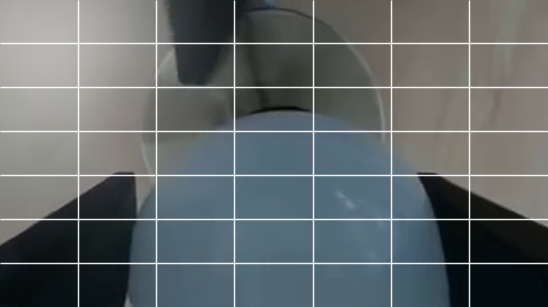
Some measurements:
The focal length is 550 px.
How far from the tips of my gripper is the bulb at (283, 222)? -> 22 mm
